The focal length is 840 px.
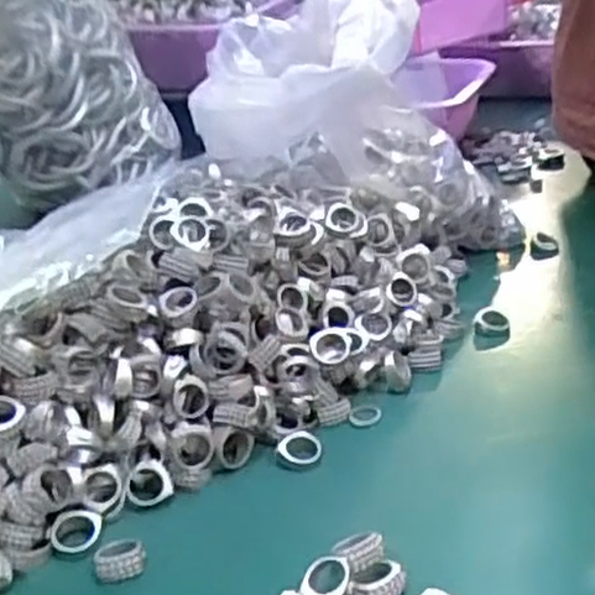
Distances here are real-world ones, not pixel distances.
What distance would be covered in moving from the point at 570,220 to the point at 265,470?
384 millimetres

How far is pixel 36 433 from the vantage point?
0.44 meters

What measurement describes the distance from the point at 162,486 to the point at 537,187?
0.49 m

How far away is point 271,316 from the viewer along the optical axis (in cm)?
52.5

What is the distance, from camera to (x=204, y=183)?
62.0 centimetres

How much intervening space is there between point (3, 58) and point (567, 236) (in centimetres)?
50.8

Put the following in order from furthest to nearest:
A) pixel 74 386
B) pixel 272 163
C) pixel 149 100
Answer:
pixel 149 100 > pixel 272 163 > pixel 74 386

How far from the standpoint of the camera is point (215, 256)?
51.1cm

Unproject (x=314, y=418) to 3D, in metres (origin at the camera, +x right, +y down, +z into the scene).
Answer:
(0.011, 0.073, 0.501)

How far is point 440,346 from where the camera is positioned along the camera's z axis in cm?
54.8

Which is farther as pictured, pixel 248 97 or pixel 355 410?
pixel 248 97

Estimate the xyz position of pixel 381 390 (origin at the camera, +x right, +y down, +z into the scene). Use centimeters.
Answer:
(5.4, 5.9, 53.3)

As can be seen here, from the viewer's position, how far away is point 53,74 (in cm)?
79.0

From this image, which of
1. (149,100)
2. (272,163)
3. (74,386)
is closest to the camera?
(74,386)

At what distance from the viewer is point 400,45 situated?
22.44 inches

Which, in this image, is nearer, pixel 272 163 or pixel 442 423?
pixel 442 423

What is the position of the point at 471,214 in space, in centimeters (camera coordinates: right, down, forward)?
(13.9, -6.6, 66.1)

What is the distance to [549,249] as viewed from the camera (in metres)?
0.67

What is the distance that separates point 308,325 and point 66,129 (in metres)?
0.39

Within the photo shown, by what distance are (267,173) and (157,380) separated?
23.1 cm

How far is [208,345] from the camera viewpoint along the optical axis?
49.4 cm

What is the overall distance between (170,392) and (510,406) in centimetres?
20.2

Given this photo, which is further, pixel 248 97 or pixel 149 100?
pixel 149 100
